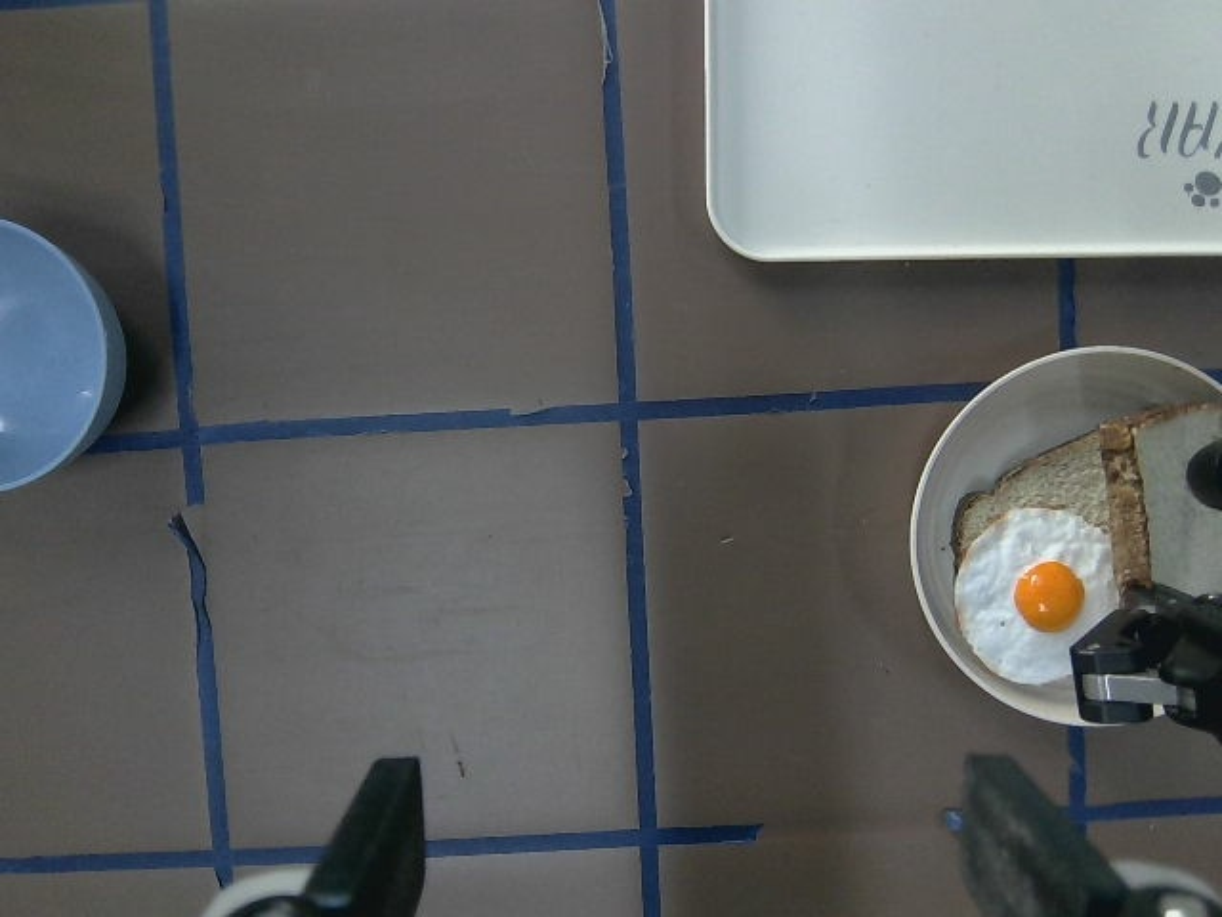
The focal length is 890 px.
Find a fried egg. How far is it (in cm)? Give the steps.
Position in the image: (1033, 583)
Opposite edges: (984, 660), (1084, 520)
Size in pixels = √((1084 − 984)² + (660 − 520)²) = 172 px
Actual size ≈ 8.9 cm
Depth = focal length × actual size ÷ size in pixels = 890 × 8.9 ÷ 172 = 46.1 cm
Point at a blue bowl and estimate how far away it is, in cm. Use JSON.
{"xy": [62, 335], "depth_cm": 47.8}
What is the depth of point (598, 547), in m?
0.490
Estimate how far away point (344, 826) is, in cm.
12.3
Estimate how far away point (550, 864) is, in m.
0.499
